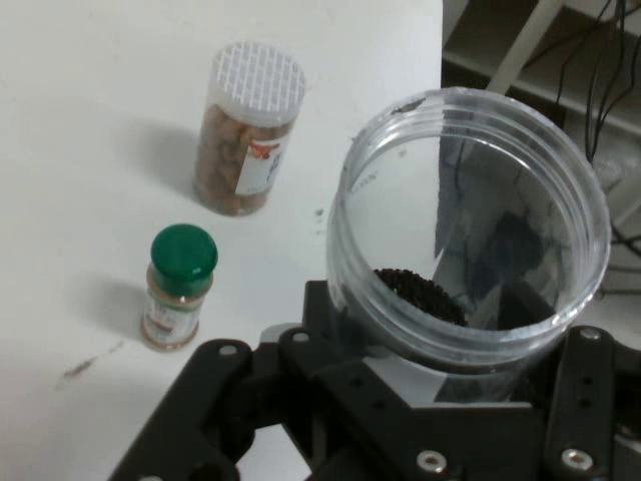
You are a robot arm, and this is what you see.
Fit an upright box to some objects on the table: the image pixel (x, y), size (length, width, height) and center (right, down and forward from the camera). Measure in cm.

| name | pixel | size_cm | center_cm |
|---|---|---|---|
| plastic jar of nuts | [256, 90] | [5.9, 5.7, 12.1] | [-5.6, -7.4, 44.1] |

